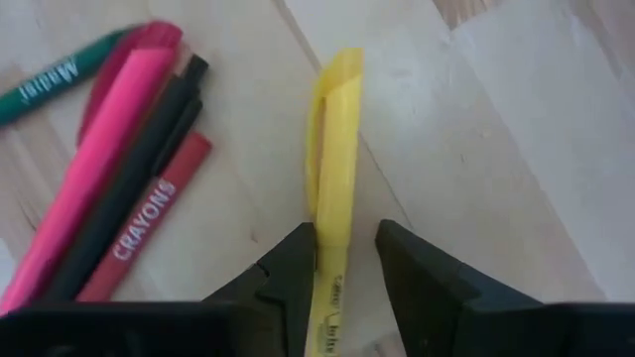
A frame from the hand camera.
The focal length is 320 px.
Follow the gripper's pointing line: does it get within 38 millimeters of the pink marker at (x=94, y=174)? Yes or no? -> no
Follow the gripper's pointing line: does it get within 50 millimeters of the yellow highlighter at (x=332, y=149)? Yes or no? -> yes
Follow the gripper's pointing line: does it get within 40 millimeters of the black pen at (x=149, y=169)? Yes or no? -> no
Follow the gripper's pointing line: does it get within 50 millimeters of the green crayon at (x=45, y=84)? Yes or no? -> no
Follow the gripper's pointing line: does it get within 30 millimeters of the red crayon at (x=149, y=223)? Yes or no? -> no
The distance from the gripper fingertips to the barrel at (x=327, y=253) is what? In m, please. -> 0.010
